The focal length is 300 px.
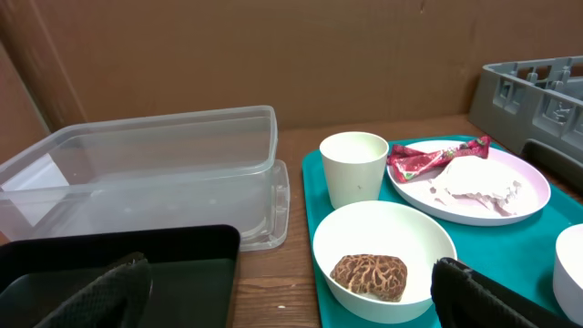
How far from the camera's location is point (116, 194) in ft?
0.977

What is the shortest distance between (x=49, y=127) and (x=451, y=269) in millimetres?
784

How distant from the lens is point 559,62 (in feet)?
1.773

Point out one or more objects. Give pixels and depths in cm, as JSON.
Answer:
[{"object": "cup", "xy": [354, 168], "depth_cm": 30.7}, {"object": "bowl", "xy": [383, 260], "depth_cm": 26.0}, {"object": "plate", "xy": [526, 179], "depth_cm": 36.8}]

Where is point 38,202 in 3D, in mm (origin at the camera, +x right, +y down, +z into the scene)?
(-263, 39, 302)

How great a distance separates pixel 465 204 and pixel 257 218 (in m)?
0.241

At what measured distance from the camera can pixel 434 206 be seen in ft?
1.079

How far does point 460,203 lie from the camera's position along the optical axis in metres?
0.345

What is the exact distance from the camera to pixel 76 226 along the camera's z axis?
1.079 ft

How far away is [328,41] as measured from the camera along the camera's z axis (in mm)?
533

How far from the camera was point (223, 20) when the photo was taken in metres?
0.515

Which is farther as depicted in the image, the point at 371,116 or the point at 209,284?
the point at 371,116

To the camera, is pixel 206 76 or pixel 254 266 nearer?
pixel 254 266

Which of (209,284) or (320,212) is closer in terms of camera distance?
(209,284)

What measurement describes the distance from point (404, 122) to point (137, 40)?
53.0 cm

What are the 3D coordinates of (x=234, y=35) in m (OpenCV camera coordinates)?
(-0.104, -0.233, 0.527)

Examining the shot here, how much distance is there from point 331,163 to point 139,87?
0.456 meters

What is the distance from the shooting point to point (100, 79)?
0.571 meters
